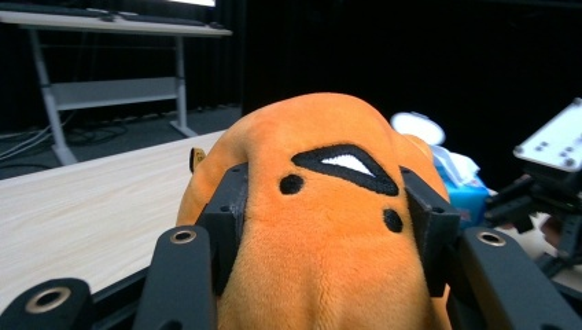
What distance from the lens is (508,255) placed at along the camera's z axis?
0.205 ft

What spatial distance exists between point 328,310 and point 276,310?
1.2cm

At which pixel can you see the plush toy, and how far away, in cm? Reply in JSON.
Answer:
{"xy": [323, 227], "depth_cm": 7.6}

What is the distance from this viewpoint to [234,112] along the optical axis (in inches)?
105.02

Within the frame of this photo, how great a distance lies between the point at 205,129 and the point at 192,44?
25.19 inches

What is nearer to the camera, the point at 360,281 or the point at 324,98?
the point at 360,281

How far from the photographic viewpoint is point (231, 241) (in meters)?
0.08

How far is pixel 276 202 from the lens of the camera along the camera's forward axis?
0.264ft

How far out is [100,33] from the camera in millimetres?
1766

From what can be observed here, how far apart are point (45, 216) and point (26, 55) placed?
75.41 inches

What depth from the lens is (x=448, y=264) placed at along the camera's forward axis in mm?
74

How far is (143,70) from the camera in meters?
2.01

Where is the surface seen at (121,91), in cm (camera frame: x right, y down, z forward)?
(-103.0, -44.7, 181.0)

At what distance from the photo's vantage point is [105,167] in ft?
1.43

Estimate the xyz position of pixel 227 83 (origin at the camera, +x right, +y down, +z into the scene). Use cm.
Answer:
(-53.6, -69.8, 255.3)

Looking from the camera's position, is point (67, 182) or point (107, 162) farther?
point (107, 162)

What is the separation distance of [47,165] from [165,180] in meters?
1.62

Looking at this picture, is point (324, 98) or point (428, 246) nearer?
point (428, 246)
